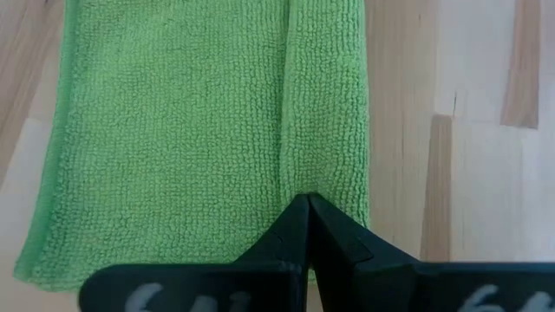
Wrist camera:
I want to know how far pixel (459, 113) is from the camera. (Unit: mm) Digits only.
121
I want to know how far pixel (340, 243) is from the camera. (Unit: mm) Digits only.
67
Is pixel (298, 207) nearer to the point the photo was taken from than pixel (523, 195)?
Yes
